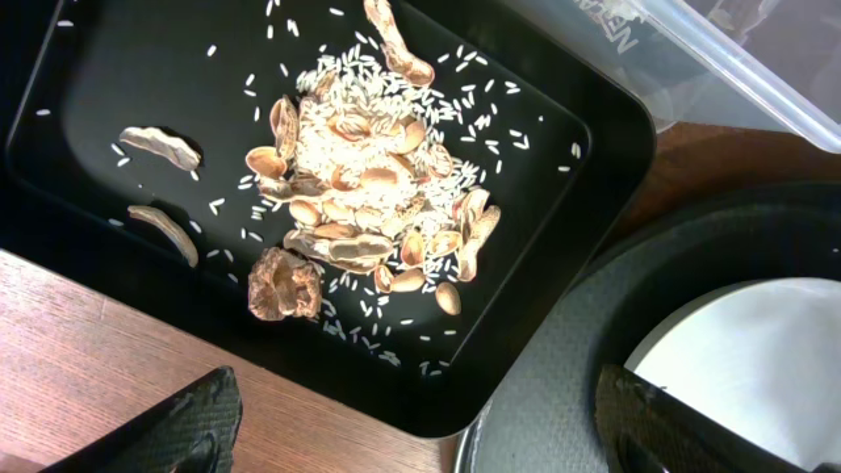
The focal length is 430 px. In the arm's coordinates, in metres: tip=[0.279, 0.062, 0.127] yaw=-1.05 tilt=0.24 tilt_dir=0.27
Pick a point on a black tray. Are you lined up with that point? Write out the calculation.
Black tray: at (124, 72)
Going straight down, the gripper lands at: (404, 246)
Gap right in the picture: about -0.130 m
Gap up in the picture: about 0.084 m
Picture right, in the arm's axes = (cos(yaw), sin(yaw)) = (cos(-1.05), sin(-1.05)) = (0.498, -0.867)
Picture up, in the arm's axes = (-sin(yaw), cos(yaw)) = (0.867, 0.498)
Move = gap right * picture right + gap up * picture up = -0.130 * (0.498, -0.867) + 0.084 * (0.867, 0.498) = (0.008, 0.155) m
Target = tip + move = (0.279, 0.062) + (0.008, 0.155) = (0.287, 0.217) m
Distance to move = sqrt(0.008^2 + 0.155^2) = 0.155 m
Lined up (within 0.02 m)? 0.155 >= 0.02, so no
